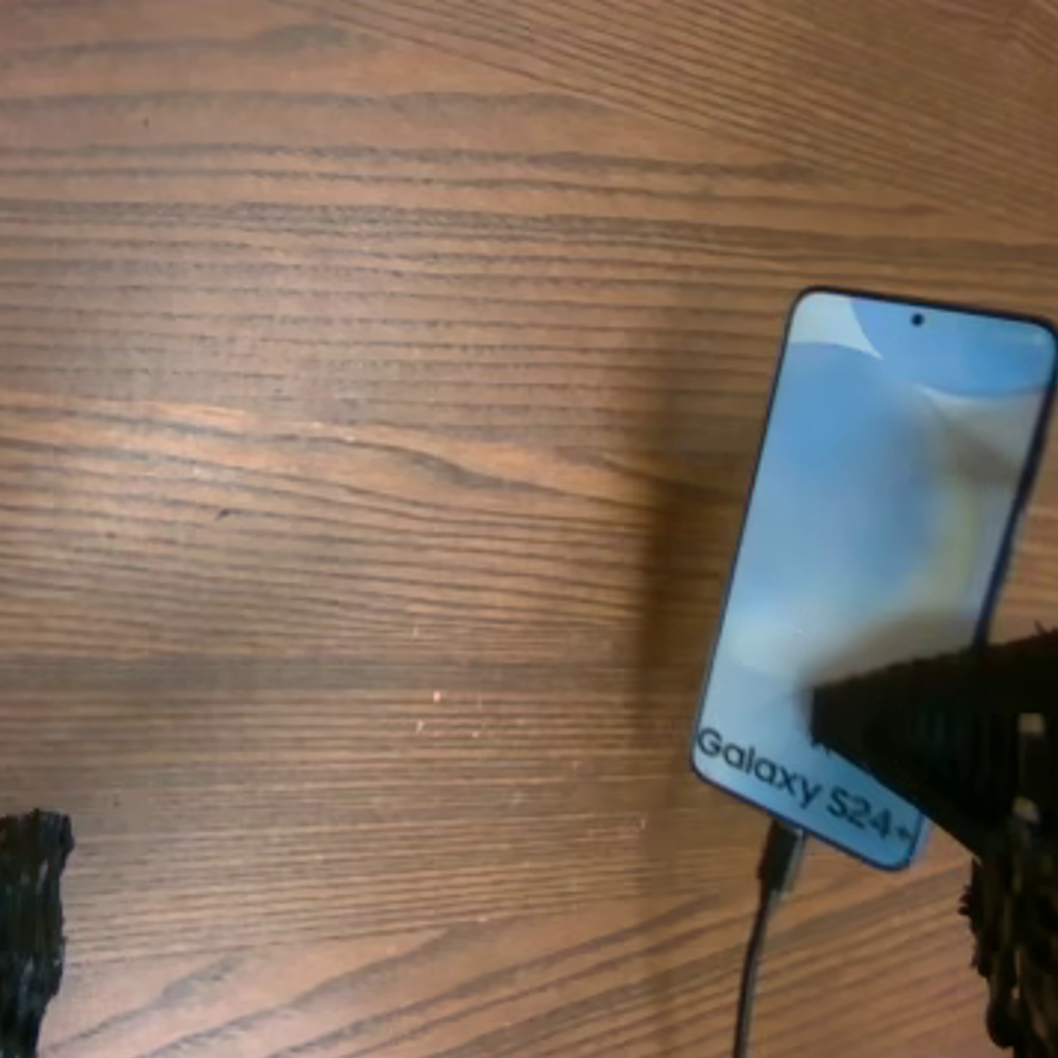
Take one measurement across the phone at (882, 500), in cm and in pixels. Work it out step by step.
True size ≈ 15.8 cm
Endpoints: (790, 823), (939, 303)
Size in the image = √((939 - 790)² + (823 - 303)²) = 541 px
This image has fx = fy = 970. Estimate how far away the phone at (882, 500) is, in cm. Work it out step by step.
Depth = focal length · true size / size in the image = 970 · 15.8 / 541 = 28.3 cm
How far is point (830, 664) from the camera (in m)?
0.285
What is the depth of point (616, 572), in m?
0.346
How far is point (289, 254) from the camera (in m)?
0.288
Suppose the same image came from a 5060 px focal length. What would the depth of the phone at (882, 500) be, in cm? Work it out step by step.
Depth = focal length · true size / size in the image = 5060 · 15.8 / 541 = 147.8 cm
